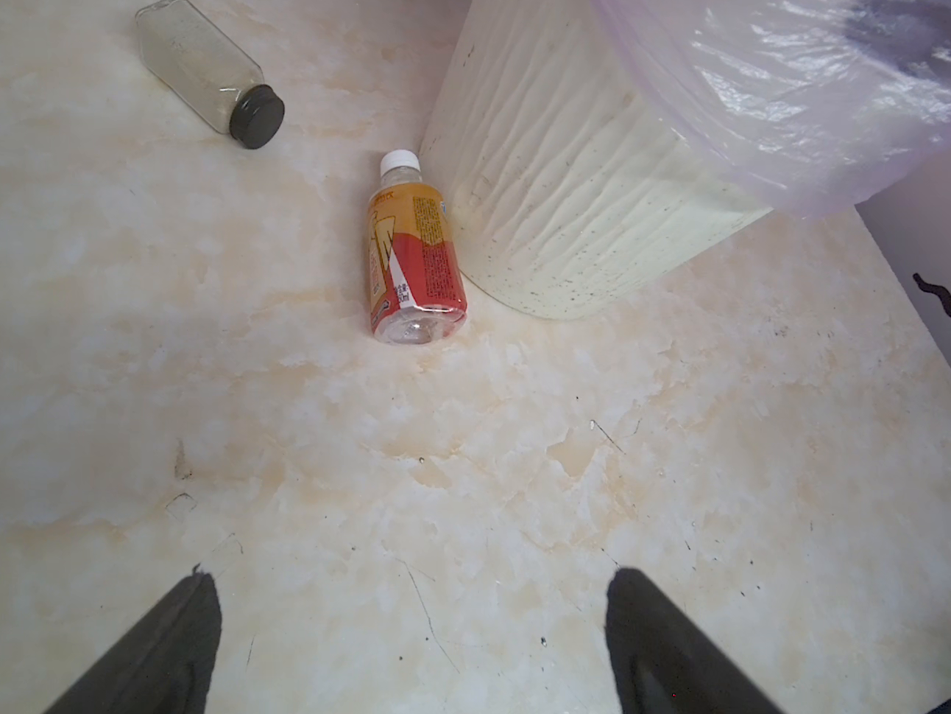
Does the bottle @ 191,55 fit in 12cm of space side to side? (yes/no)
yes

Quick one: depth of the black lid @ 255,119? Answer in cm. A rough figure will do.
Approximately 34cm.

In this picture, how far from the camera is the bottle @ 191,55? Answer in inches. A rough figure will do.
13in.

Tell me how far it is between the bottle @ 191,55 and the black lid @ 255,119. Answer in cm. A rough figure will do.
Best guess: 6cm.

